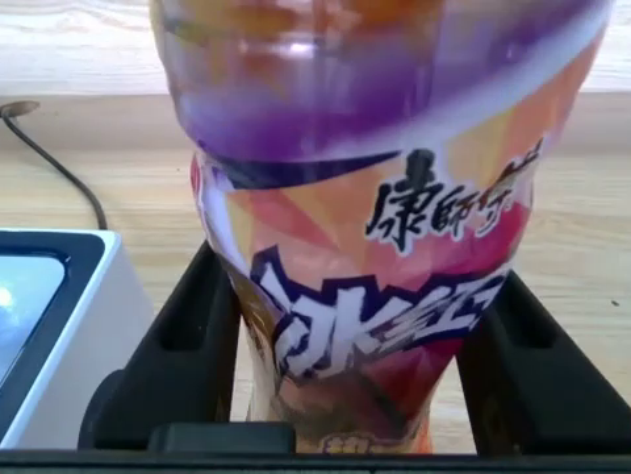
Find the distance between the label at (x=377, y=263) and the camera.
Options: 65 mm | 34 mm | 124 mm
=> 65 mm
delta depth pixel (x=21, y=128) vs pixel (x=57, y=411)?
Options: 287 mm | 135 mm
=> 287 mm
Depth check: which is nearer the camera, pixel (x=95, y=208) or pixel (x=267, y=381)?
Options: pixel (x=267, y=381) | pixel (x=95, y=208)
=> pixel (x=267, y=381)
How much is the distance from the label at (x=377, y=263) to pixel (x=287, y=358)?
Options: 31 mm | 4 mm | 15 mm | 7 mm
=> 31 mm
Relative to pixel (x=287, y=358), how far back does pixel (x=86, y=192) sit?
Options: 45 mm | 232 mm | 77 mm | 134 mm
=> 232 mm
